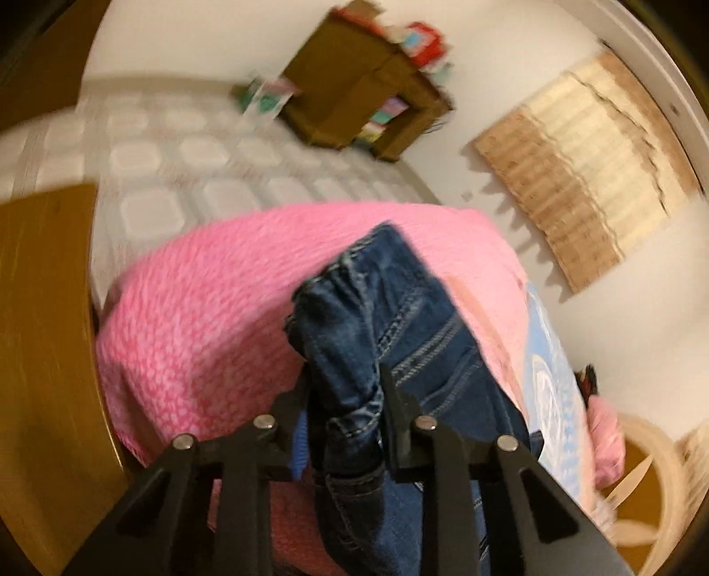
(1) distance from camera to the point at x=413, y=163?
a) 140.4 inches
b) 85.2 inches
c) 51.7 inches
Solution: b
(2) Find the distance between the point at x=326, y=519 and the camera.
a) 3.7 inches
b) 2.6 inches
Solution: a
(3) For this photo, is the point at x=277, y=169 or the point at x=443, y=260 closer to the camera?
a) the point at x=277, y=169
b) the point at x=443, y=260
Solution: b
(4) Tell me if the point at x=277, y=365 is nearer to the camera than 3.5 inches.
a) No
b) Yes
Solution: a
